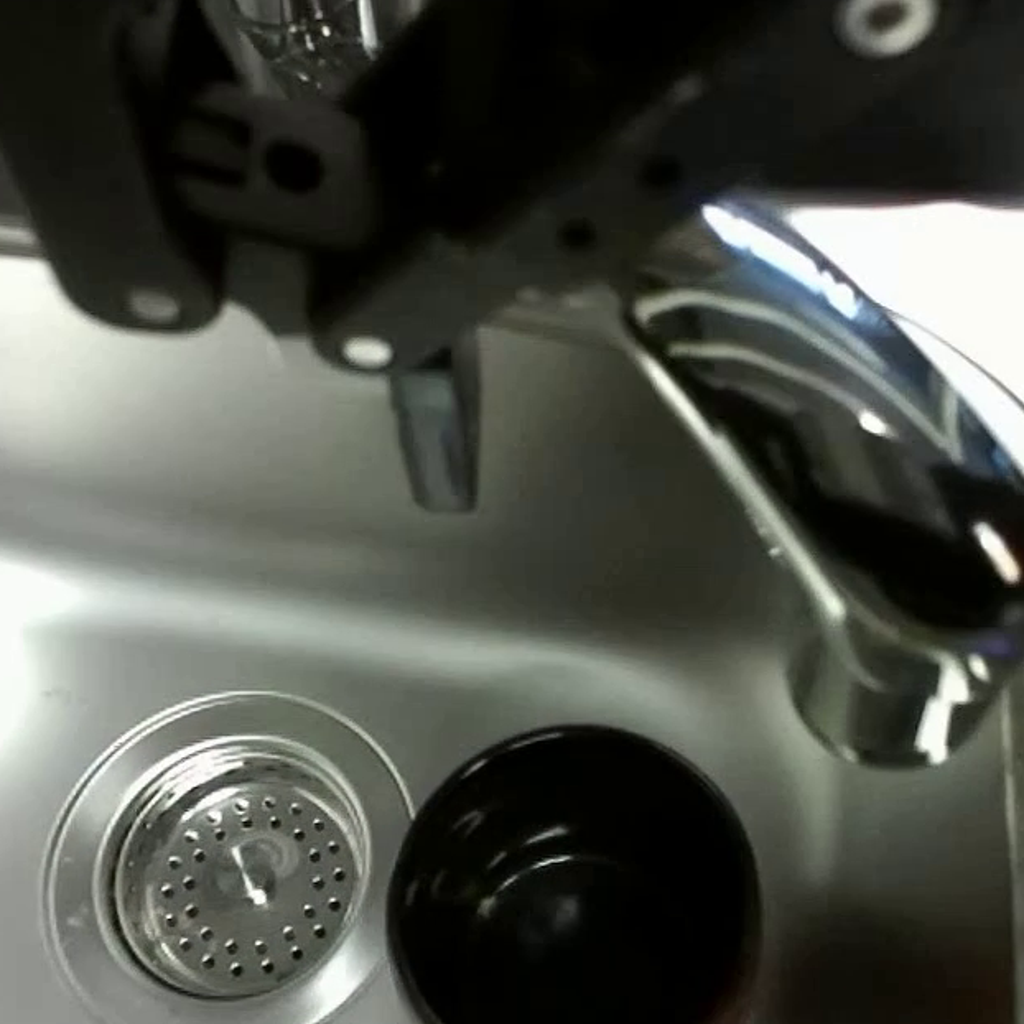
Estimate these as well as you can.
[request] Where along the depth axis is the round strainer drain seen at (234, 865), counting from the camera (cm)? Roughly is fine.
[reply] Approximately 37 centimeters.
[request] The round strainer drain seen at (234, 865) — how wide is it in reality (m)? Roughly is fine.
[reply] Something like 0.07 meters.
